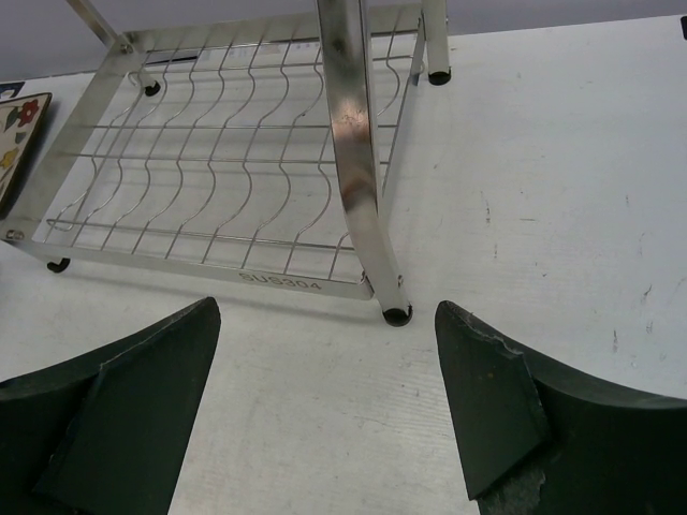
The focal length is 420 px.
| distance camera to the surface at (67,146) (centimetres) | 46.3 |
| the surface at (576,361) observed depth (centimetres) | 28.9 |
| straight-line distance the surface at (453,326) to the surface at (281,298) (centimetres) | 26.0 |
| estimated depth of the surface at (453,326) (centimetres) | 12.6 |
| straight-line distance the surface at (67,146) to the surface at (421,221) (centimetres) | 39.9 |
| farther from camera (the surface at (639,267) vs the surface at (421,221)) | surface at (421,221) |
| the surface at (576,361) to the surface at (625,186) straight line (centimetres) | 15.3 |
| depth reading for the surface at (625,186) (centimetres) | 33.6 |
